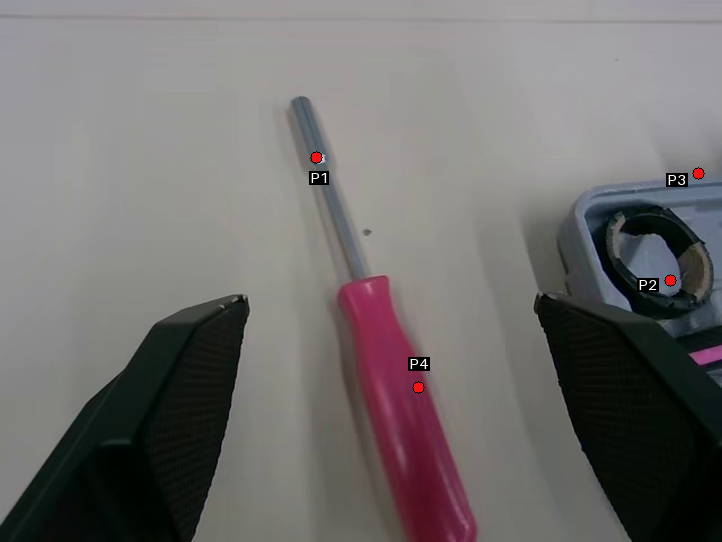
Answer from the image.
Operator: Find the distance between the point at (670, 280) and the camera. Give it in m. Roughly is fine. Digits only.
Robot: 0.17
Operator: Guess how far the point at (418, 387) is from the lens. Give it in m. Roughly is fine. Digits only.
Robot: 0.14
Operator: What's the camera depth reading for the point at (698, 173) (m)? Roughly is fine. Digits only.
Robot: 0.20
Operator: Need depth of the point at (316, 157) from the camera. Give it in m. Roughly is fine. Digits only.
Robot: 0.18
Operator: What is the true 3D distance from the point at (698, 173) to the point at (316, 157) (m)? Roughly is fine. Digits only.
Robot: 0.18
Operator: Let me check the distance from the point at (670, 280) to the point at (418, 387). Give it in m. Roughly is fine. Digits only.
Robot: 0.11
